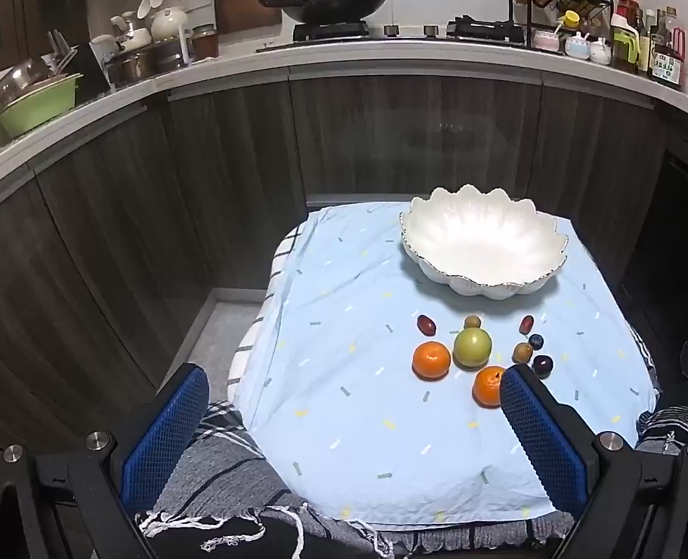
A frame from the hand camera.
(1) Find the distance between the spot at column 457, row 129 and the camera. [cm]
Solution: About 75.4 centimetres from the camera.
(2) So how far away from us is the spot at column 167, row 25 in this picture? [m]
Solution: Depth: 0.957 metres.
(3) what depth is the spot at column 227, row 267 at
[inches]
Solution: Close to 44.8 inches.
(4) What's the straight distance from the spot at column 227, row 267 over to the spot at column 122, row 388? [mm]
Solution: Around 543 millimetres, point to point.
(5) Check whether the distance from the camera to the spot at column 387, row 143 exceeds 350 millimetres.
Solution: Yes
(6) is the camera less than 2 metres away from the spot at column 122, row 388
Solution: Yes
